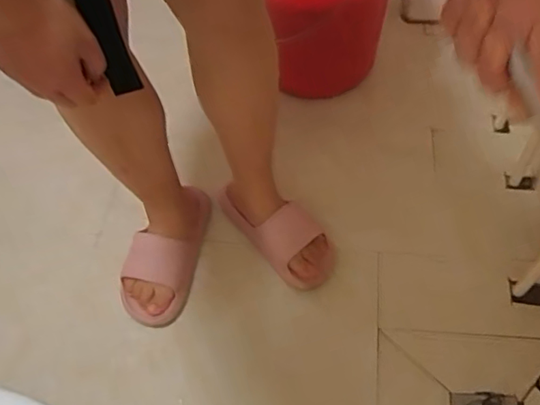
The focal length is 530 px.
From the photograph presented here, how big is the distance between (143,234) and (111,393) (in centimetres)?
24.9

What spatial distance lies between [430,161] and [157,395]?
66.9cm

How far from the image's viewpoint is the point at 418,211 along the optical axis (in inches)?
38.97

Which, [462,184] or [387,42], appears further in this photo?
[387,42]

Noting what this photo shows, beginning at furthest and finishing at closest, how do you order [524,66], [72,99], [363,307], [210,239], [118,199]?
1. [118,199]
2. [210,239]
3. [363,307]
4. [72,99]
5. [524,66]

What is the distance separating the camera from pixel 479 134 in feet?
3.48

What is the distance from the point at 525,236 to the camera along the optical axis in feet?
2.98

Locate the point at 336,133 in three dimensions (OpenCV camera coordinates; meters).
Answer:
(0.144, -0.145, 1.129)

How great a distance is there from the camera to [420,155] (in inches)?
42.08

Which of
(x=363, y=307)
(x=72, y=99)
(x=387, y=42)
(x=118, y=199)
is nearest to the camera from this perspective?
(x=72, y=99)

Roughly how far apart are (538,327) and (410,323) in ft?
0.66

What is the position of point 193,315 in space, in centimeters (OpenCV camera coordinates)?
(-12.0, 18.0, 85.2)

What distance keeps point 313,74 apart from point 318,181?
223mm

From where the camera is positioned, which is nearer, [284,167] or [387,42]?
[284,167]

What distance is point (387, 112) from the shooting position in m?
1.15

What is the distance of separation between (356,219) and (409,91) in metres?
0.38

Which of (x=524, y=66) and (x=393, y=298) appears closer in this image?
(x=524, y=66)

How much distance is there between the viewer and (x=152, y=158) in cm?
74.4

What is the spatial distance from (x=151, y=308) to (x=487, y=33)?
27.34 inches

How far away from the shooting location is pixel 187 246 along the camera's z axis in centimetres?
89.7

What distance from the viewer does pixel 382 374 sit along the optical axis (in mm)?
783

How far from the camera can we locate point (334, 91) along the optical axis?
106.1 centimetres

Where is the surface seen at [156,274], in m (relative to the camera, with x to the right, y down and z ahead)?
(-0.178, 0.116, 0.865)
